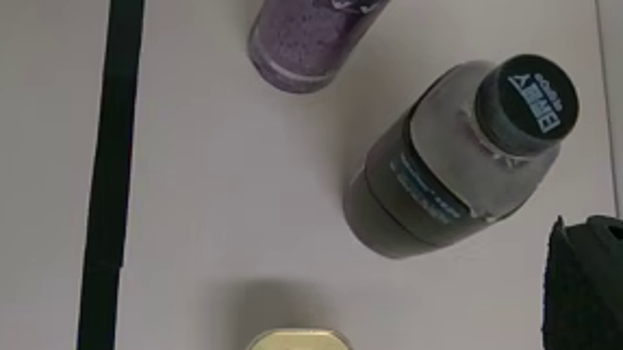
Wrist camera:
> Sorting by position in the frame with the lowest in the image listed first, which of the bottle seen at (467, 157) or the black cap seen at (524, 103) comes first?
the bottle
> If the bottle seen at (467, 157) slid sideways at a constant speed, which way, right or left, would get it out of the photo later?
left
